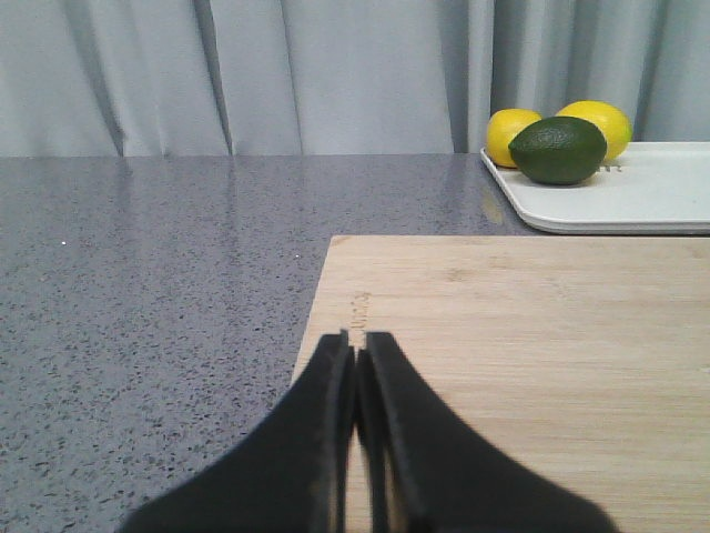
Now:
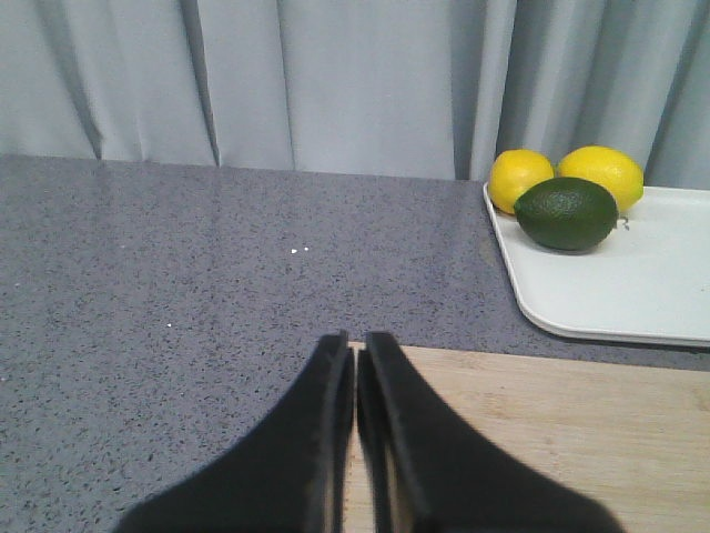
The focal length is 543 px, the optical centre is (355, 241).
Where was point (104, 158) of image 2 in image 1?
[126, 155]
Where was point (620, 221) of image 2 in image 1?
[613, 167]
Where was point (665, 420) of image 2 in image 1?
[665, 264]
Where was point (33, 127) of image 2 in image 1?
[62, 131]
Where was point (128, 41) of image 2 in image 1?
[148, 42]
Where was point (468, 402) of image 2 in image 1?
[476, 262]
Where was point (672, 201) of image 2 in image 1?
[662, 154]
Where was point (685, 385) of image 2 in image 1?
[682, 245]
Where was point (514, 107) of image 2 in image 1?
[503, 83]
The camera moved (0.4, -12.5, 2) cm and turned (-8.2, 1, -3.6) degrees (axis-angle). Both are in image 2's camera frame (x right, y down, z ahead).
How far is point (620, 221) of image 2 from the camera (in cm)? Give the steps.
Same point in image 1: (613, 167)
Lens distortion: small
With the camera's turn undone = (613, 167) rotated by (8.2, -1, 3.6) degrees = (615, 103)
Disparity in y = 103 - 221 = -118 px
Pixels from centre = 103 - 241 = -138 px
Depth = (focal length * move down - pixels from centre * move ahead) / disparity = (543 * (-12.5) - (-138) * 2) / (-118) = (-6787.5 - (-276)) / (-118) = -6511.5 / (-118) = 55.2 cm
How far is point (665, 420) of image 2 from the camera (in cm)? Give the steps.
Same point in image 1: (665, 264)
Lens distortion: small
With the camera's turn undone = (665, 264) rotated by (8.2, -1, 3.6) degrees = (653, 205)
Disparity in y = 205 - 420 = -215 px
Pixels from centre = 205 - 241 = -36 px
Depth = (focal length * move down - pixels from centre * move ahead) / disparity = (543 * (-12.5) - (-36) * 2) / (-215) = (-6787.5 - (-72)) / (-215) = -6715.5 / (-215) = 31.2 cm
